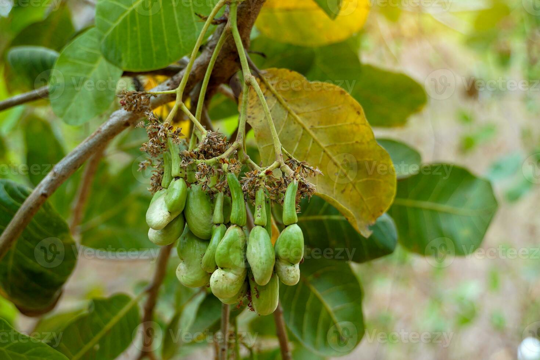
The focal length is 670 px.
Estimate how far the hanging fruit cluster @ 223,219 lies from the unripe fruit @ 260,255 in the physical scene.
about 1.3 inches
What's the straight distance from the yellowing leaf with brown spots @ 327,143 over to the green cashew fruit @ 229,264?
about 5.0 inches
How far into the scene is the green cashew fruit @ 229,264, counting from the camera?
about 13.5 inches
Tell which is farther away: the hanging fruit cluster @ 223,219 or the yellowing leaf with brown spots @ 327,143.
the yellowing leaf with brown spots
